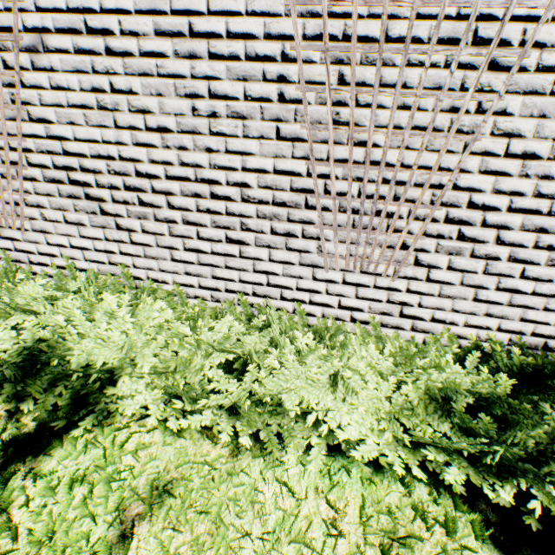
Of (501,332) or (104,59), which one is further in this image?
(501,332)

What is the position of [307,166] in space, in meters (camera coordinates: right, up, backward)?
(0.22, 0.82, -2.05)

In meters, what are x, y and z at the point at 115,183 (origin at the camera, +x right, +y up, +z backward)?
(-1.36, 0.79, -2.34)

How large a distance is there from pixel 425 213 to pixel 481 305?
90 cm

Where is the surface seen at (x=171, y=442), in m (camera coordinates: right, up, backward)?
(-0.82, -1.28, -2.15)

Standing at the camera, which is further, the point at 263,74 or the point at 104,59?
the point at 104,59

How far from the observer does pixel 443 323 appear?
7.59 ft

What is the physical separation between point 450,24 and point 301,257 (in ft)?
5.58

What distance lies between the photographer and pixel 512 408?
1.75 metres

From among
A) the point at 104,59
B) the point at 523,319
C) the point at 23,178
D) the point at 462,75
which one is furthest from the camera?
the point at 23,178

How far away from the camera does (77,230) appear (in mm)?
2562

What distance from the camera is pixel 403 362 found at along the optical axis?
1977mm

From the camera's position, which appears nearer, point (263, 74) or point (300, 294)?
point (263, 74)

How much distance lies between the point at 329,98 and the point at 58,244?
2.72 meters

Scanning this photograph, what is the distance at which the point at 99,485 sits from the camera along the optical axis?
75.0 inches

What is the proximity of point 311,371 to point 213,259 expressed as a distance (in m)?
1.26

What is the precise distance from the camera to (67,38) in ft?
6.57

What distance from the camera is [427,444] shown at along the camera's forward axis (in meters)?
1.95

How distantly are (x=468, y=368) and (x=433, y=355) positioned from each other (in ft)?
0.78

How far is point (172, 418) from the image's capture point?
1.95 meters

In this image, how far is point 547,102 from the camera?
1.70 metres

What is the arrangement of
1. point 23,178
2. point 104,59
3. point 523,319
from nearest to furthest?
point 104,59
point 523,319
point 23,178

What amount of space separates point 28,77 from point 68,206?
38.4 inches
